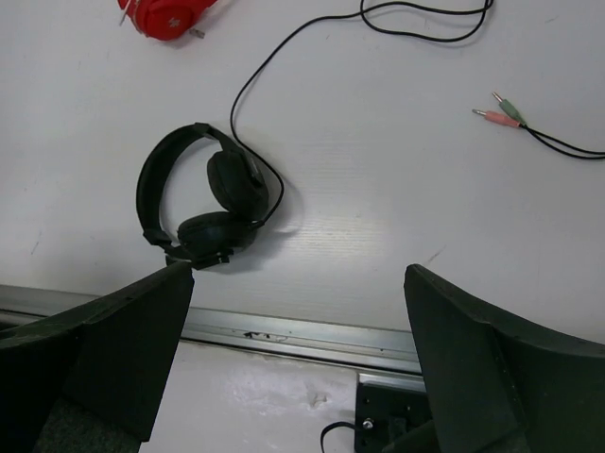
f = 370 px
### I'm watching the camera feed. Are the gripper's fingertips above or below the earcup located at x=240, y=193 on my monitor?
below

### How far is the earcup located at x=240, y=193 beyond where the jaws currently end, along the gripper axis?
around 19.5cm

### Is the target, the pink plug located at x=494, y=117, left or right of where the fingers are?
right

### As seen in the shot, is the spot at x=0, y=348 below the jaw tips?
yes

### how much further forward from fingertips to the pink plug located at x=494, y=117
around 24.2cm

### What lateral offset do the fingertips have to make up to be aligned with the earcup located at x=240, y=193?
7.0cm to the left

